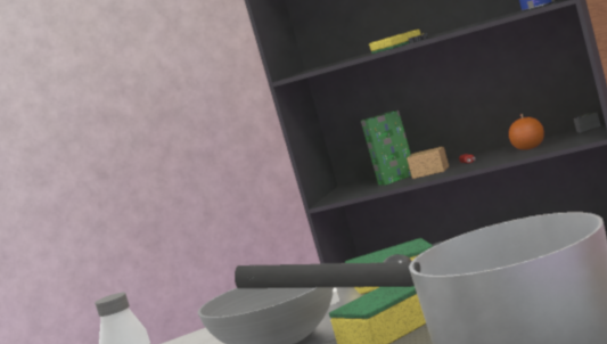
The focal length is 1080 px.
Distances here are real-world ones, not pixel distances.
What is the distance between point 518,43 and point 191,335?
1526 millimetres

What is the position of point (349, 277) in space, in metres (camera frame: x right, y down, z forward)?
(0.041, 0.095, 0.971)

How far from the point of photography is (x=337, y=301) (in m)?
1.295

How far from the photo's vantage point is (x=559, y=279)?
856mm

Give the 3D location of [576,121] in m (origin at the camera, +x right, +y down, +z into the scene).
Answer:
(0.643, -0.119, 2.542)

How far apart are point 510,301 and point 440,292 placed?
0.061 metres

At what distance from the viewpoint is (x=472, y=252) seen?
101.5 cm

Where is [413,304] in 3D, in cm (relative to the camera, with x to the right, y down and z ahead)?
(11.2, 13.4, 109.1)

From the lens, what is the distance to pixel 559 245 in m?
0.993

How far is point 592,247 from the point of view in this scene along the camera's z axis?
875 mm

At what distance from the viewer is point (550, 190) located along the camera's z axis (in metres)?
2.662

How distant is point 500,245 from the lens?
1.016m

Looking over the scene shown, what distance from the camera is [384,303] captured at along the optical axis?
1.072 m

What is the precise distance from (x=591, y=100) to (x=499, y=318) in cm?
183.6

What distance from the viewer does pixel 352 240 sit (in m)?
2.826
